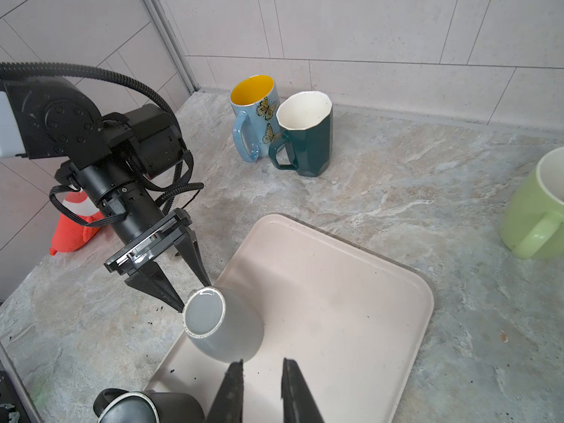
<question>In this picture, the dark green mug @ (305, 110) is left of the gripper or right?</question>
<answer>right</answer>
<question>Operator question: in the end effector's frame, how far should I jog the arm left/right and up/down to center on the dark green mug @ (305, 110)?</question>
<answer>77 mm right and 70 mm up</answer>
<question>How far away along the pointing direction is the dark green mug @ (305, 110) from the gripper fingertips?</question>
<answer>389 mm</answer>
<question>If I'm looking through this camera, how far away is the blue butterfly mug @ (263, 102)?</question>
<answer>425 mm</answer>
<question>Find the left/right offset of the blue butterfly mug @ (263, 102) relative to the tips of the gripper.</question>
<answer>8 mm right</answer>
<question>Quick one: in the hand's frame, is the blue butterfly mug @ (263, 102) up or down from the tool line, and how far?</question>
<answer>80 mm up</answer>
